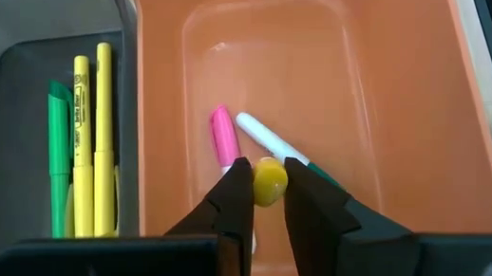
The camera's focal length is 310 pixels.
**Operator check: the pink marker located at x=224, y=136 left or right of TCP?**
Confirmed: left.

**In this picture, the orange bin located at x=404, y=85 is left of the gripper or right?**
Right, no doubt.

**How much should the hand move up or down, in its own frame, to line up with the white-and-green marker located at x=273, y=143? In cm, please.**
For the arm to point straight at the white-and-green marker located at x=273, y=143, its up/down shift in the gripper frame is 2.4 centimeters down.

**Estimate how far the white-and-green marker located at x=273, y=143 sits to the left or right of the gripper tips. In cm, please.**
Estimate: 1.2 centimeters to the right.

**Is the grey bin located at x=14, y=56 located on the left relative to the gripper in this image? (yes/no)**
yes

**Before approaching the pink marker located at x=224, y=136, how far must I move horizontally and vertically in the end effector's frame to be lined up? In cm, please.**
To line the gripper up with the pink marker located at x=224, y=136 in its own frame, it should move 1.7 centimeters to the left and 2.2 centimeters down.

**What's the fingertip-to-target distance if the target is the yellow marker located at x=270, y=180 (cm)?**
The fingertips are 1.7 centimeters from the yellow marker located at x=270, y=180.

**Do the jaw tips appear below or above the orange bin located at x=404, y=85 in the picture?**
The jaw tips appear below the orange bin located at x=404, y=85 in the picture.

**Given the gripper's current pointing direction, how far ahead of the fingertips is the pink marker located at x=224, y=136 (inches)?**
Approximately 3.1 inches.

